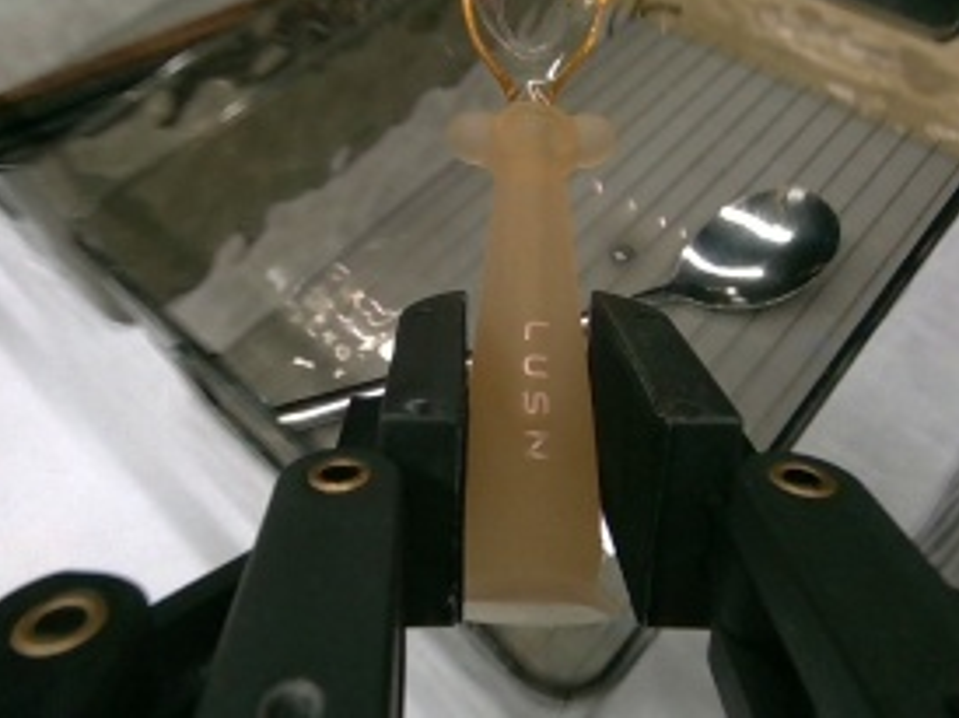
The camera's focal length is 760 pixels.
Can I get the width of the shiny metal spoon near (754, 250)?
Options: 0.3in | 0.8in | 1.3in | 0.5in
1.3in
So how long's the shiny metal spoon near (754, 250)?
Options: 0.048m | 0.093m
0.048m
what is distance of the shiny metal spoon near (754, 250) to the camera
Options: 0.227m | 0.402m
0.227m
